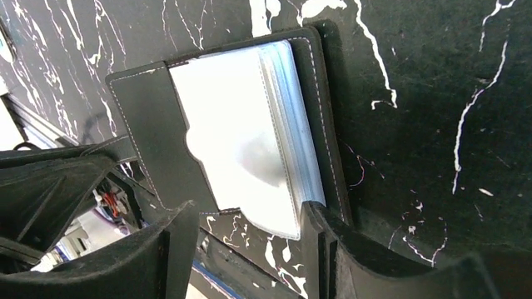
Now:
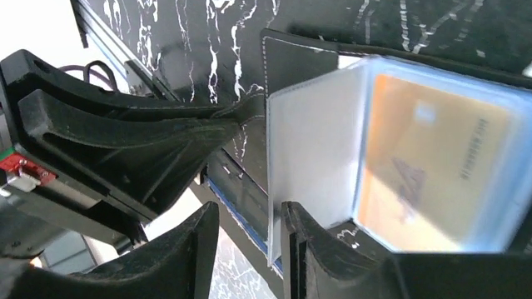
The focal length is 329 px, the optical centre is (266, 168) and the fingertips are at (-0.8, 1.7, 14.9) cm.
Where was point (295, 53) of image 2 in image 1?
[138, 83]
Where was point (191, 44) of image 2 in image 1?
[90, 102]
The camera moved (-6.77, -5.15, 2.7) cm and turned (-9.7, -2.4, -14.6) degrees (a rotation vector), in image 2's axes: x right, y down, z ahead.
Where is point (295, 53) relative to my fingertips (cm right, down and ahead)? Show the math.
In image 1: (138, 83)
Lens distortion: small
Without the rotation = (138, 83) rotated by (9.7, 2.4, 14.6) degrees = (179, -8)
Parallax in x = 179 - 295 = -116 px
Pixels from centre = 179 - 266 = -87 px
Depth = (focal length · move right - pixels from centre · move ahead) / parallax = (329 · (-6.77) - (-87) · 2.7) / (-116) = (-2227.33 - (-234.9)) / (-116) = -1992.43 / (-116) = 17.2 cm
Right of the camera = (x - centre x) · depth / focal length = (295 - 266) · 17.2 / 329 = 1.5 cm
Down from the camera = (y - centre y) · depth / focal length = (53 - 168) · 17.2 / 329 = -6.0 cm
Offset = (right, down, depth) - fingertips = (1.5, -6.0, 17.2) - (-0.8, 1.7, 14.9) = (2.3, -7.7, 2.3) cm
Would the fingertips close on that exact spot? no
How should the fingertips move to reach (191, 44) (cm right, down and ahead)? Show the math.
In image 1: (90, 102)
Lens distortion: small
Without the rotation = (90, 102) rotated by (9.7, 2.4, 14.6) degrees = (127, 1)
Parallax in x = 127 - 191 = -64 px
Pixels from centre = 127 - 266 = -139 px
Depth = (focal length · move right - pixels from centre · move ahead) / parallax = (329 · (-6.77) - (-139) · 2.7) / (-64) = (-2227.33 - (-375.3)) / (-64) = -1852.03 / (-64) = 28.9 cm
Right of the camera = (x - centre x) · depth / focal length = (191 - 266) · 28.9 / 329 = -6.6 cm
Down from the camera = (y - centre y) · depth / focal length = (44 - 168) · 28.9 / 329 = -10.9 cm
Offset = (right, down, depth) - fingertips = (-6.6, -10.9, 28.9) - (-0.8, 1.7, 14.9) = (-5.8, -12.6, 14.0) cm
Would the fingertips close on that exact spot? no
